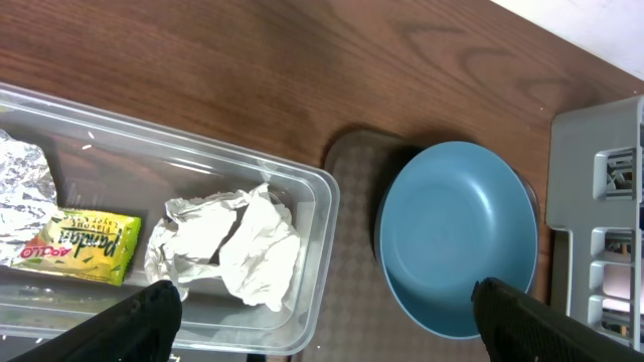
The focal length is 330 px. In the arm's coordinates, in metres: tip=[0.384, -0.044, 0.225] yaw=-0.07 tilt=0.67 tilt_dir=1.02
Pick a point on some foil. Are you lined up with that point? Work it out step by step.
Foil: at (27, 187)
Where the gripper would land if it went straight down: (242, 247)
Gap right in the image ≈ -0.163 m
Gap up in the image ≈ 0.046 m
Image right, in the arm's axes = (cos(yaw), sin(yaw)) = (cos(-0.07), sin(-0.07)) = (0.998, -0.070)
Image up, in the arm's axes = (-sin(yaw), cos(yaw)) = (0.070, 0.998)
Move = gap right × image right + gap up × image up = -0.163 × (0.998, -0.070) + 0.046 × (0.070, 0.998) = (-0.159, 0.057) m
New position = tip + move = (0.384, -0.044) + (-0.159, 0.057) = (0.225, 0.013) m
Distance to move = √((-0.159)² + 0.057²) = 0.169 m
Lined up (within 0.02 m)? 0.169 ≥ 0.02, so no
